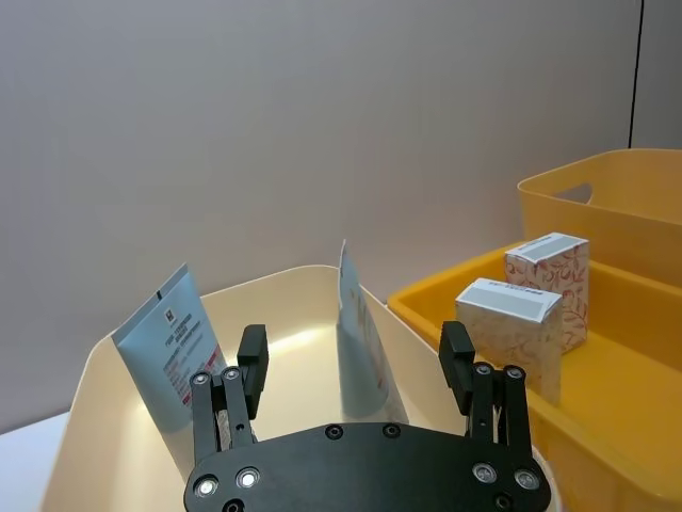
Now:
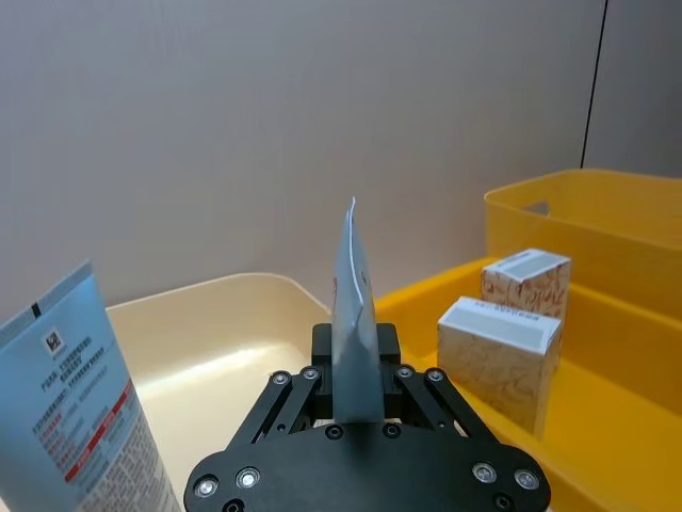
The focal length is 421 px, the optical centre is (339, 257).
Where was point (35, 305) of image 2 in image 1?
[158, 292]
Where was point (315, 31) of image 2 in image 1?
[350, 55]
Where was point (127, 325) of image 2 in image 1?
[212, 312]
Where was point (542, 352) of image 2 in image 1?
[539, 321]
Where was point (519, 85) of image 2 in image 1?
[551, 75]
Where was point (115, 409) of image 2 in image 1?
[209, 362]
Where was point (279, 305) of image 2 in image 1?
[333, 292]
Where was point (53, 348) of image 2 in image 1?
[170, 320]
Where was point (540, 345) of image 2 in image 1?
[538, 315]
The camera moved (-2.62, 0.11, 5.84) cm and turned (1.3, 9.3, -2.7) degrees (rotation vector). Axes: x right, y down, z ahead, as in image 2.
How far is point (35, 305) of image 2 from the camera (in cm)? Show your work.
Same point in image 1: (158, 292)
Lens distortion: small
With the camera's turn undone = (158, 292) rotated by (-1.3, -9.3, 2.7) degrees = (68, 294)
Shift in x = 68 − 35 = 33 px
Pixels from centre = 68 − 339 = -271 px
Depth = (focal length × move right − pixels from centre × move ahead) / shift = (421 × (-2.62) − (-271) × 5.84) / 33 = (-1103.02 − (-1582.64)) / 33 = 479.62 / 33 = 14.5 cm
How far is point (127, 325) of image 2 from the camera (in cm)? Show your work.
Same point in image 1: (212, 312)
Lens distortion: small
With the camera's turn undone = (212, 312) rotated by (-1.3, -9.3, 2.7) degrees = (129, 318)
Shift in y = 318 − 325 = -7 px, too small to triangulate
Depth by eye ≈ 34.4 cm
